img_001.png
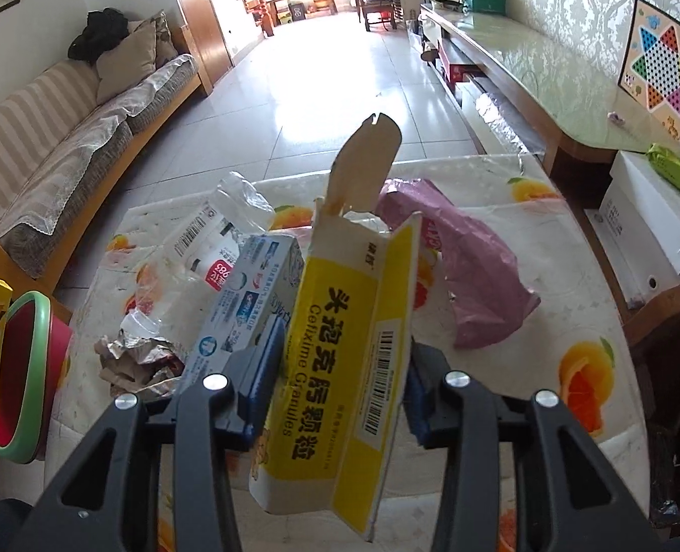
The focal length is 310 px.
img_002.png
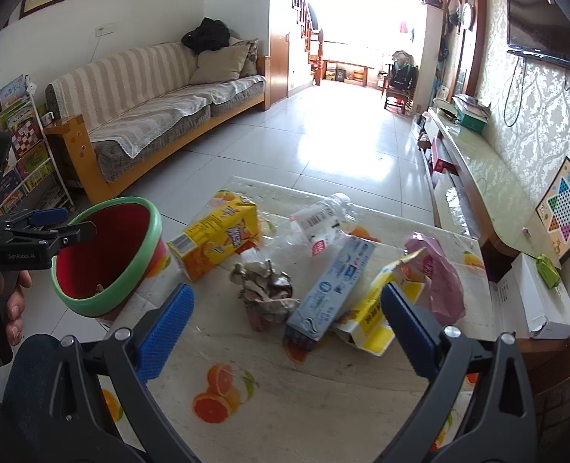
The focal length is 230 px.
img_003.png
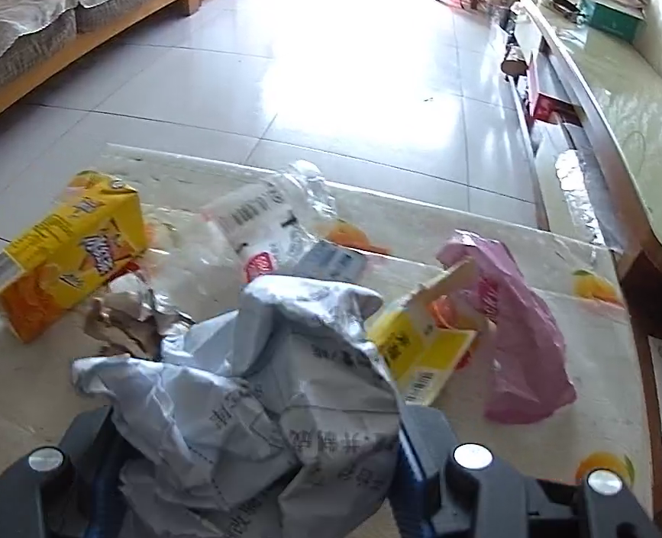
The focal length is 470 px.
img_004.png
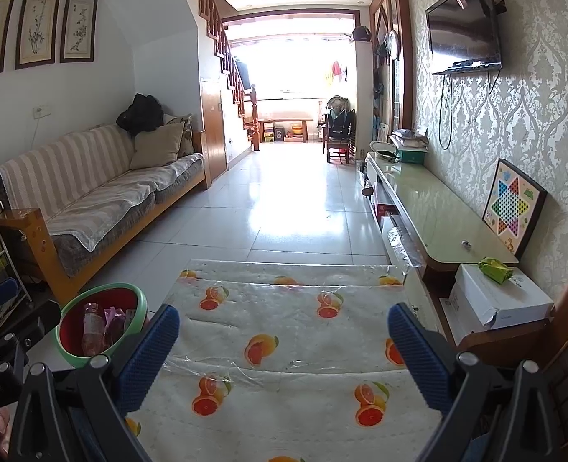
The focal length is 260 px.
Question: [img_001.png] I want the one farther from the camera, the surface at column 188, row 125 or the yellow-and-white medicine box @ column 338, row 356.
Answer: the surface at column 188, row 125

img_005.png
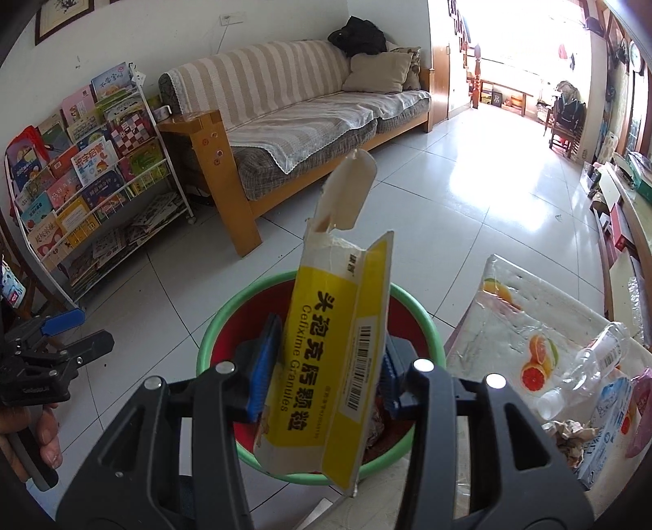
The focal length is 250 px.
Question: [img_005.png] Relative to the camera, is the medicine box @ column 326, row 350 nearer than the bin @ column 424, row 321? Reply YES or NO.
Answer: YES

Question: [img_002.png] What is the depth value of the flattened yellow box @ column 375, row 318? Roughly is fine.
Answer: 23 cm

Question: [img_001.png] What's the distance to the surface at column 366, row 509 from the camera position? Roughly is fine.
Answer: 7 cm

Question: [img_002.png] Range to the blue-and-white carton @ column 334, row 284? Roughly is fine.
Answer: 24 cm

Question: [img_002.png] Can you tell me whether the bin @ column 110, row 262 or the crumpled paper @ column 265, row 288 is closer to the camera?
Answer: the crumpled paper

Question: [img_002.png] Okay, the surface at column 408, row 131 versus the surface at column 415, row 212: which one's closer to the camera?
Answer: the surface at column 415, row 212

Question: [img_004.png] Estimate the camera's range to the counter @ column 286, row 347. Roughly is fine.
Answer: 42 cm

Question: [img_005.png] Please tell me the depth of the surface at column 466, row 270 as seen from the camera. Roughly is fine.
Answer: 84 cm

